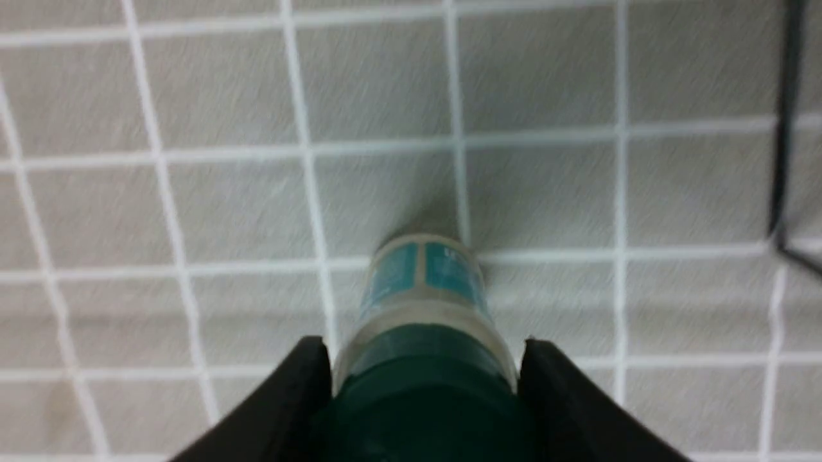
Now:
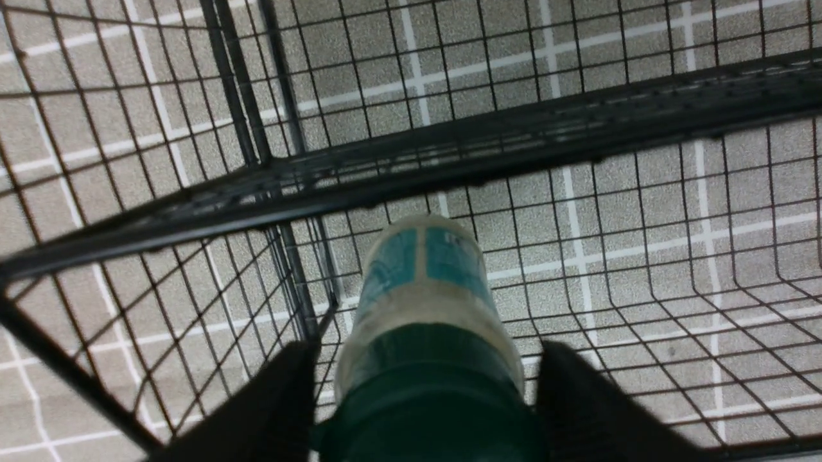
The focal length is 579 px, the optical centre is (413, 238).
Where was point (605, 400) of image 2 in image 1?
on the gripper
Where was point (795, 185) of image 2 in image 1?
out of view
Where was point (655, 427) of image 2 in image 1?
on the gripper
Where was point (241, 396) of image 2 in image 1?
on the gripper
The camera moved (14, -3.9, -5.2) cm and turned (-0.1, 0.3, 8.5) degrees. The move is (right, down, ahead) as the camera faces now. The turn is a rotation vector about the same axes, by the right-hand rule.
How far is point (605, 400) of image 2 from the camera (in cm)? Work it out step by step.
In image 1: it moves with the camera, so can't triangulate
Depth by eye ≈ 9.0 cm
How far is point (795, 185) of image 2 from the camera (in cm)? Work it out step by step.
In image 1: out of view, so can't triangulate
Depth by eye ≈ 23.2 cm
